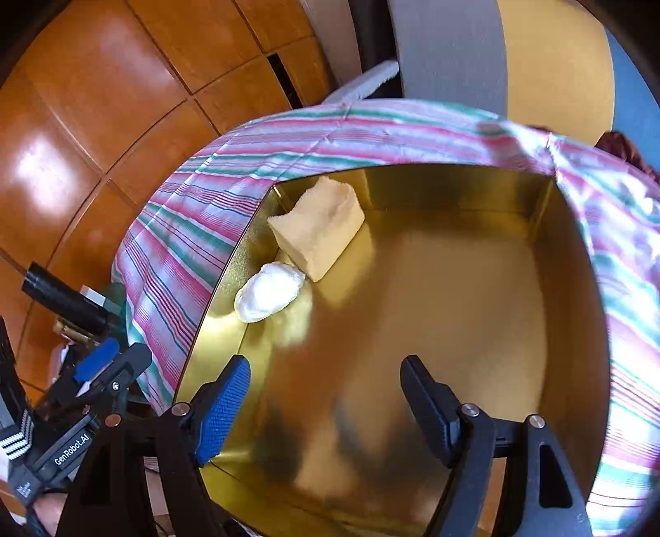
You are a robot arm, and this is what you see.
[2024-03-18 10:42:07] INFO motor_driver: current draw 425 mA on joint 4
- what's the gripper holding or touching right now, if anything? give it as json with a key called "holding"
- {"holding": null}
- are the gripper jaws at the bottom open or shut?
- the jaws are open.
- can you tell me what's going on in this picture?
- a robot gripper's open jaws are over a shiny gold tray with a pale yellow block and a small white lump in it, set on a striped cloth by a tiled floor.
- how wide the white plastic-wrapped ball at 268,291 is?
- 3.7 centimeters
- What's the end-to-end length of the white plastic-wrapped ball at 268,291?
- 6.4 centimeters
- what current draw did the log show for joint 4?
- the log showed 425 mA.
